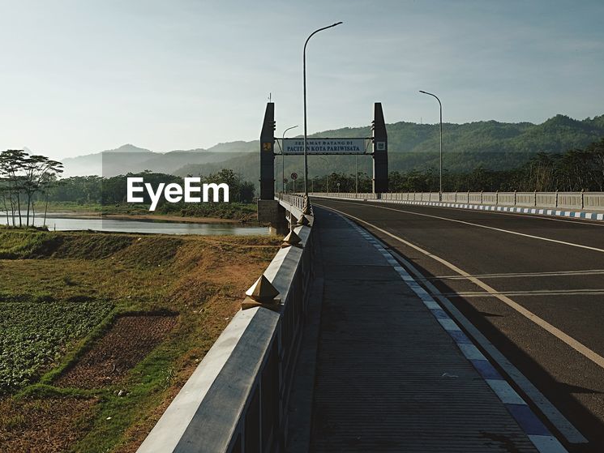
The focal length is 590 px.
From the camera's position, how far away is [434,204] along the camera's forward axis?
54.5 m

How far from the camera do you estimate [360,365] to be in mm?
5529

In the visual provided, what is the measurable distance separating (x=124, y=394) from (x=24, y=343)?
7098 mm

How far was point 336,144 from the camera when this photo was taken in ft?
228

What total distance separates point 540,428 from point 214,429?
2.89 metres

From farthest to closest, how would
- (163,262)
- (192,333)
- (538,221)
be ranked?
1. (163,262)
2. (538,221)
3. (192,333)

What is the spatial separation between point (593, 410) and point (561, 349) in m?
1.71

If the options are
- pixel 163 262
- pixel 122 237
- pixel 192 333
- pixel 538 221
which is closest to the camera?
pixel 192 333

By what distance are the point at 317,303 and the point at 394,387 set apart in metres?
3.49

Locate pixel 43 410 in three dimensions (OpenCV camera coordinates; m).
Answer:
(-5.11, 3.62, 11.45)

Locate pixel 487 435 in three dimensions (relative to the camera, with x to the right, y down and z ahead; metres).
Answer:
(1.19, 1.34, 3.99)

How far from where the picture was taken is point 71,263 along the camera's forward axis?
49.6 m

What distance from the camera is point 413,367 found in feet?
17.8

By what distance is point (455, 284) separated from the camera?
10.4m

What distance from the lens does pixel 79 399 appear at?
39.3 feet

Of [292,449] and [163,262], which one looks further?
[163,262]

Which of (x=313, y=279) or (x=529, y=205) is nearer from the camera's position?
(x=313, y=279)

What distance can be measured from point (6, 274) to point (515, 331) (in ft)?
136

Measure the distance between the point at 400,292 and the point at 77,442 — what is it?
5.76 meters

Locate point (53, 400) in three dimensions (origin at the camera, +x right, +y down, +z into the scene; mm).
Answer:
(-5130, 3591, 11992)

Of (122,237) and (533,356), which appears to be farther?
(122,237)

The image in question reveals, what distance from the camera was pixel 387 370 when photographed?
5354mm

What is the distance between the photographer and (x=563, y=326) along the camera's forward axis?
719 cm
